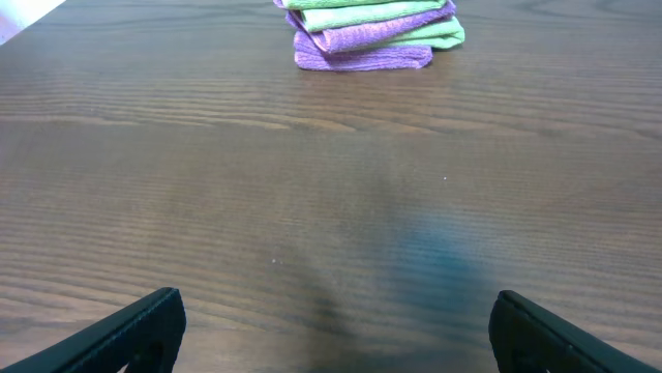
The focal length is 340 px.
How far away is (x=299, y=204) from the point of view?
262mm

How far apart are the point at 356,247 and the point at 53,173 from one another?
11.40 inches

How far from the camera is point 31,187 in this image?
298 millimetres

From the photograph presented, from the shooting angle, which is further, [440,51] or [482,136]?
[440,51]

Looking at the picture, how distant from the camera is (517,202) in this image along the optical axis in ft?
0.813

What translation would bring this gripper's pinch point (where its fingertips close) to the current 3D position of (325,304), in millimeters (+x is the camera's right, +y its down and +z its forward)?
(-4, 39, 116)

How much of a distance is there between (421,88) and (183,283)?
0.278 m

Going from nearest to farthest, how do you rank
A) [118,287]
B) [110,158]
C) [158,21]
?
[118,287] < [110,158] < [158,21]

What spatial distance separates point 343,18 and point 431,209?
0.201 metres

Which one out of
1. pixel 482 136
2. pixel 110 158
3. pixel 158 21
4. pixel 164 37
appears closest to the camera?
pixel 482 136

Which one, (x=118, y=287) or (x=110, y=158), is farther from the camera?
(x=110, y=158)

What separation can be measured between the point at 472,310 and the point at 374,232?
0.258 feet

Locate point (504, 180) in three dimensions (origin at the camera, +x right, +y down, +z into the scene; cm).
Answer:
(13.4, -0.6, 26.1)

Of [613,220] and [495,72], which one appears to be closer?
[613,220]

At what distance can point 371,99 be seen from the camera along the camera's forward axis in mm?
337

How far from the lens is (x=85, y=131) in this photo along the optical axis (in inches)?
13.47

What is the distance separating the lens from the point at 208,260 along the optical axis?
0.237 m

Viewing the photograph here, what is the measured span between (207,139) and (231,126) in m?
0.026

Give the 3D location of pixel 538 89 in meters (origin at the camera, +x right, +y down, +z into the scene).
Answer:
(0.202, -0.096, 0.327)

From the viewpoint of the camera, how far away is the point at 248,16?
1.568 ft

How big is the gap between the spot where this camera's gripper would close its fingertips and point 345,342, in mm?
116

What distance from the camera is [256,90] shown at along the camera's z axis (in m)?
0.363

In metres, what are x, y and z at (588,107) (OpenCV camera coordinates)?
(0.235, -0.074, 0.306)

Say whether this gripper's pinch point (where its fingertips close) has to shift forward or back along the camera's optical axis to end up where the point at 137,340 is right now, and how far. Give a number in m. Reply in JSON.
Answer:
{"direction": "back", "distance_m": 0.019}

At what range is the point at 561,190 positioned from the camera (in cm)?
25.2

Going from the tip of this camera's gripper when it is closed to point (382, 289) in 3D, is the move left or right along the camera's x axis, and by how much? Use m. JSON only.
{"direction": "right", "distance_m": 0.032}
